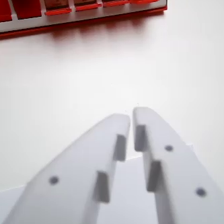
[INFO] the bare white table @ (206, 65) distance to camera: 26 centimeters
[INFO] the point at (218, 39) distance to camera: 27 centimeters
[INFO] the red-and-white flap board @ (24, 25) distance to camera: 25 centimeters
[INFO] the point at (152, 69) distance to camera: 26 centimeters
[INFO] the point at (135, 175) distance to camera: 22 centimeters
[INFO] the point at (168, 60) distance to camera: 26 centimeters
